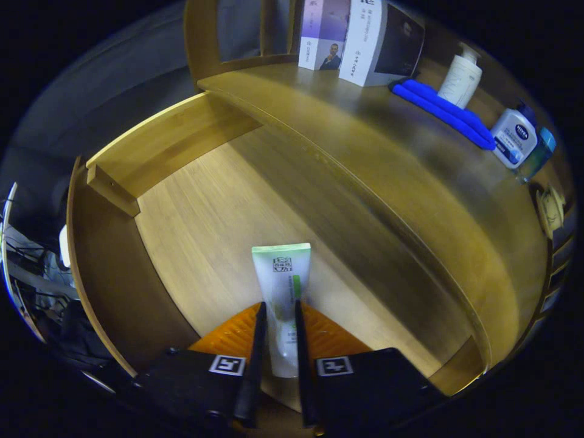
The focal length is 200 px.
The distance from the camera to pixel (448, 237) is 8 centimetres.
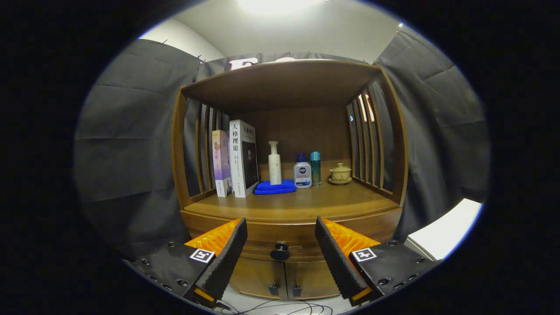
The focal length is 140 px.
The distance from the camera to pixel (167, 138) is 70 centimetres.
